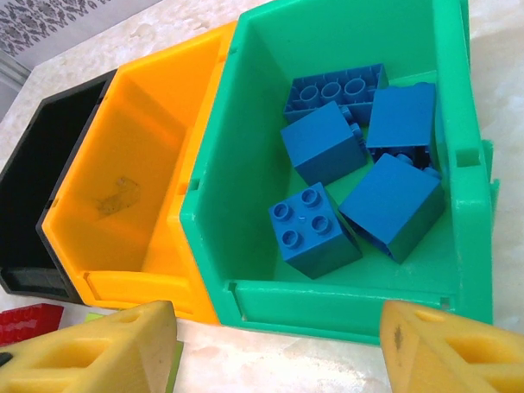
If this photo were flipped top to bottom, which half would the part of the orange bin located at (147, 151) appear in, left or right?

left

For the orange bin located at (147, 151) to come late in a sideways sweep across the picture, which side should the sweep start on, right or left?

right

